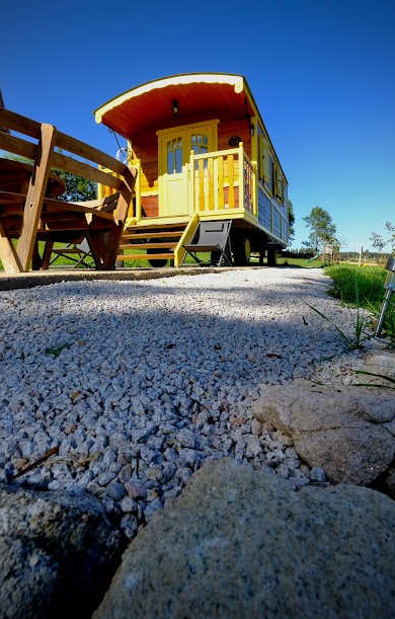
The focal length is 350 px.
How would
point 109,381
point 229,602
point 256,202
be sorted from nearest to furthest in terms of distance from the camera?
1. point 229,602
2. point 109,381
3. point 256,202

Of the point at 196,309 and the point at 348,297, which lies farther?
the point at 348,297

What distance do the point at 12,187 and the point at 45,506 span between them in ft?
11.9

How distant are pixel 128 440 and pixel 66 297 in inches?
58.2

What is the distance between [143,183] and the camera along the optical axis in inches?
339

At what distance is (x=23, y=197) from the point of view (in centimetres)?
283

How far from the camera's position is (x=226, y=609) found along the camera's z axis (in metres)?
0.44

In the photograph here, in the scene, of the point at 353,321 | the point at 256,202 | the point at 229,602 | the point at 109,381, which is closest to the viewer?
the point at 229,602

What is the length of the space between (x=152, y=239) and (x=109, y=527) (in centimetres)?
704

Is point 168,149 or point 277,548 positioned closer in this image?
point 277,548

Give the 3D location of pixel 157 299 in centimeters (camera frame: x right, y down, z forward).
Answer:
(-27, -7, 235)

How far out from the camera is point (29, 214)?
8.90 ft

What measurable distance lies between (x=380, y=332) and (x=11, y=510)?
165 centimetres

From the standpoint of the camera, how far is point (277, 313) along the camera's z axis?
220 centimetres

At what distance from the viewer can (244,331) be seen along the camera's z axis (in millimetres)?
1786

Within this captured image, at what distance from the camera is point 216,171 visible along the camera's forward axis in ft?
20.1

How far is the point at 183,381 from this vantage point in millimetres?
1189

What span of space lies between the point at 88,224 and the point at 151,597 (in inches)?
139

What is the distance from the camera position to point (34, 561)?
493 mm

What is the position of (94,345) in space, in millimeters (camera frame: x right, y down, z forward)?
(-424, 150, 1433)

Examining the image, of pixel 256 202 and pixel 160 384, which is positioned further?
pixel 256 202

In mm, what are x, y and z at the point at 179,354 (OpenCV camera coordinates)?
(-72, 182, 1419)

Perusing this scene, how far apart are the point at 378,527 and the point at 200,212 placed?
619cm
